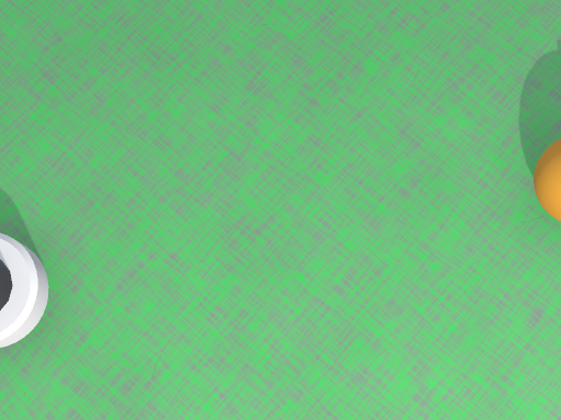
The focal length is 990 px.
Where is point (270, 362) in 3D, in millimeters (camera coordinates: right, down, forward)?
(-7, 106, 692)

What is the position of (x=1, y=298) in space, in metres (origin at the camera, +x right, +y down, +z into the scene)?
(-0.186, 0.059, 0.661)

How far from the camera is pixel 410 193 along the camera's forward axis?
71.4 centimetres

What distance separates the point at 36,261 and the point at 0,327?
5.3 cm

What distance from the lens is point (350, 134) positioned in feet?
2.380

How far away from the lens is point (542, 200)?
2.212ft

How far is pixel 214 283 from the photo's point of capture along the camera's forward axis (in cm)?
70.6

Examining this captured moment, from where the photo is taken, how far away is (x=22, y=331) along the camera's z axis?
68.7 cm

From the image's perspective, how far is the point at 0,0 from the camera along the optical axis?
0.763 m

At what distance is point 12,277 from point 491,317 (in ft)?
1.086

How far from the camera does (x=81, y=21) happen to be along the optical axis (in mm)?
756

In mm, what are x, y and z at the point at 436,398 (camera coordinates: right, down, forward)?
(106, 129, 681)

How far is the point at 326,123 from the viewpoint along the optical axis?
0.728 m

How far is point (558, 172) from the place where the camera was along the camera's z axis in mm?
658
